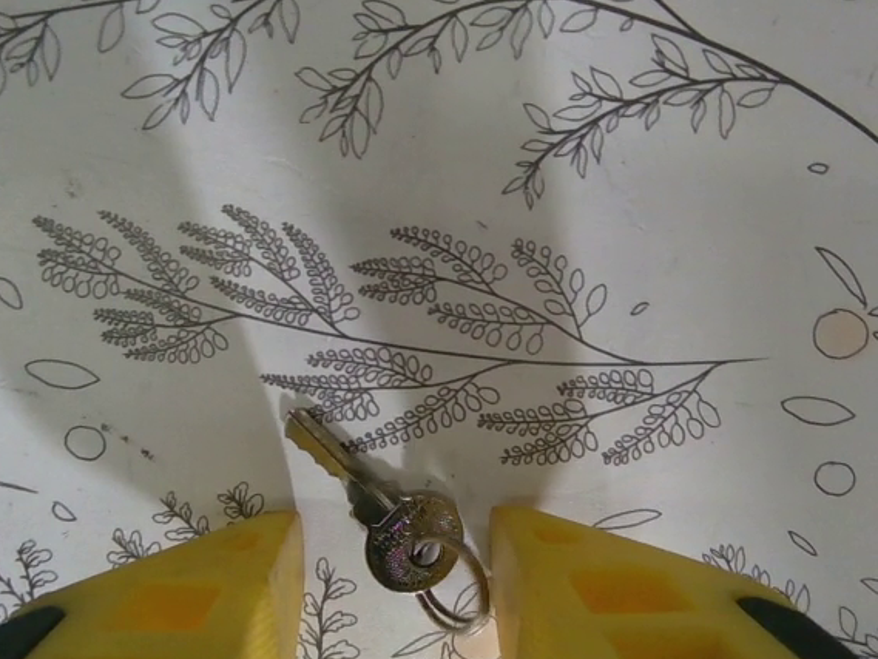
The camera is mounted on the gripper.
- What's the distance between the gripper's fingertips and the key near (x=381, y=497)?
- 0.7 centimeters
